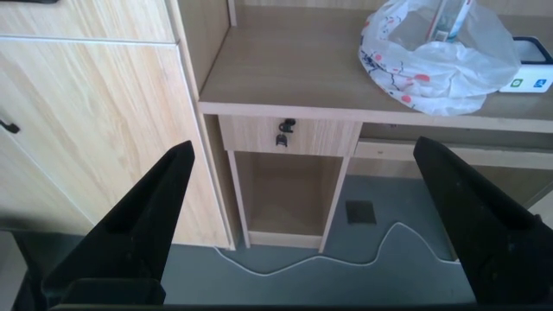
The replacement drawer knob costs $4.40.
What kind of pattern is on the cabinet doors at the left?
The cabinet doors have a wood grain pattern.
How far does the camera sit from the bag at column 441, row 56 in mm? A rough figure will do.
504
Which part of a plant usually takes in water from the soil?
The roots
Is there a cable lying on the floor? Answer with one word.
Yes
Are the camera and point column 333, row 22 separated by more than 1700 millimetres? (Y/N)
N.
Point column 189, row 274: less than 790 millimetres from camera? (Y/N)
N.
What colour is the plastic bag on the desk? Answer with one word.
White
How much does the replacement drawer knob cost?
$4.40
